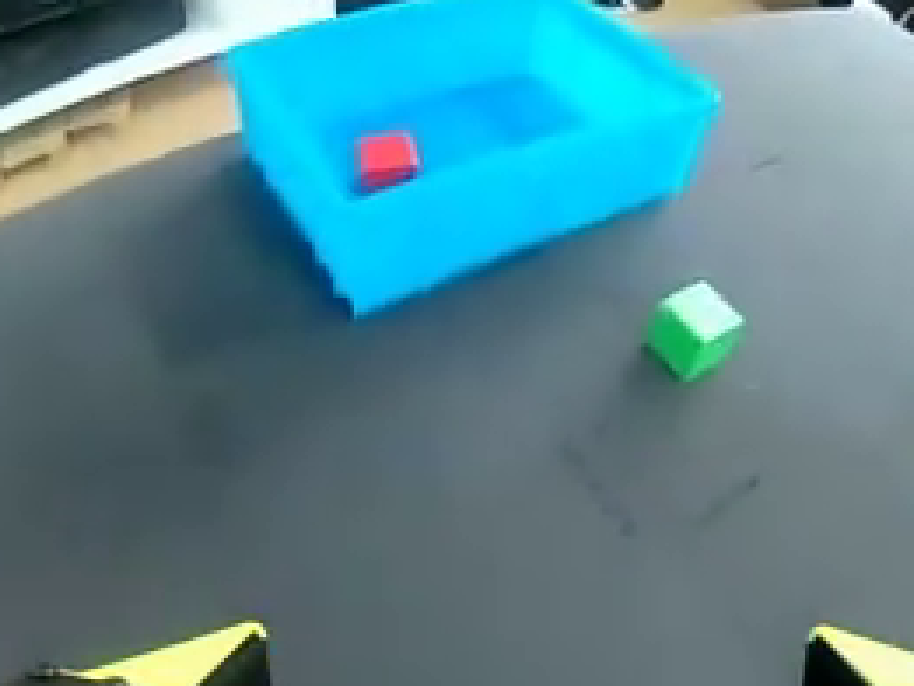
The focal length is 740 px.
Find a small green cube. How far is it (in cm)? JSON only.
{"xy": [691, 334], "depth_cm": 32.8}
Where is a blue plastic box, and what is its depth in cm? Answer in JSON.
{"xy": [457, 71], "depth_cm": 45.4}
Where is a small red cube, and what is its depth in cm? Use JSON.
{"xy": [386, 159], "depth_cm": 36.4}
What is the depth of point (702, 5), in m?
2.302
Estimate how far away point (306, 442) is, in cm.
29.6
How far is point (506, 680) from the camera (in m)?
0.247
